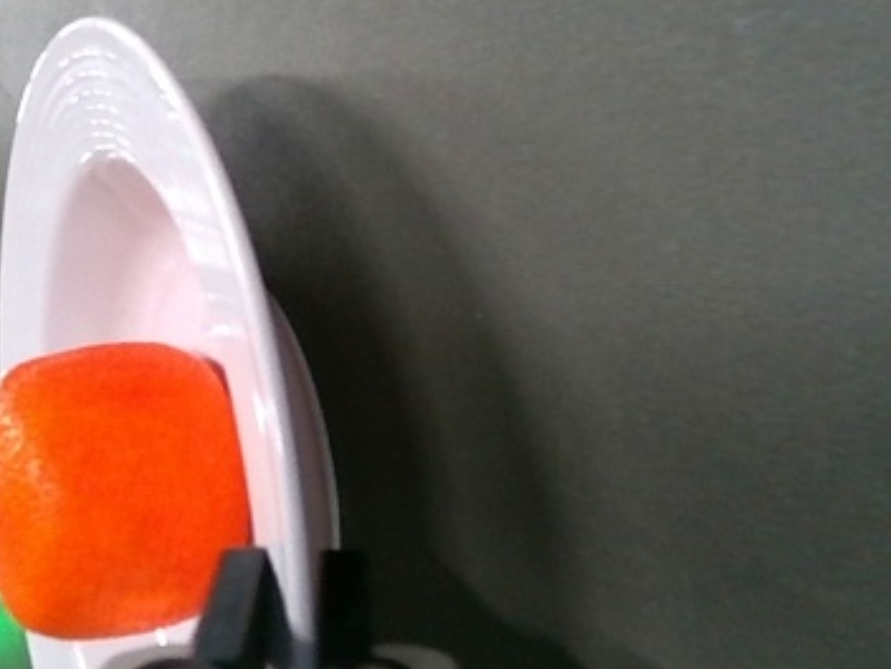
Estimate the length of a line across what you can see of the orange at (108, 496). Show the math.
Actual size ~ 6.0 cm
Edge pixels: (83, 347), (131, 632)
Size in pixels = sqrt((131 - 83)**2 + (632 - 347)**2) = 289 px
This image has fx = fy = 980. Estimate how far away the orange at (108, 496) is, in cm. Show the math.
Depth = focal length * actual size / size in pixels = 980 * 6.0 / 289 = 20.3 cm
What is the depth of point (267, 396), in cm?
14.2
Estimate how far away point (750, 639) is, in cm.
11.5
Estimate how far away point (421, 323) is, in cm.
17.0
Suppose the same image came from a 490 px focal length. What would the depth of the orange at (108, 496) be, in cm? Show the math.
Depth = focal length * actual size / size in pixels = 490 * 6.0 / 289 = 10.2 cm
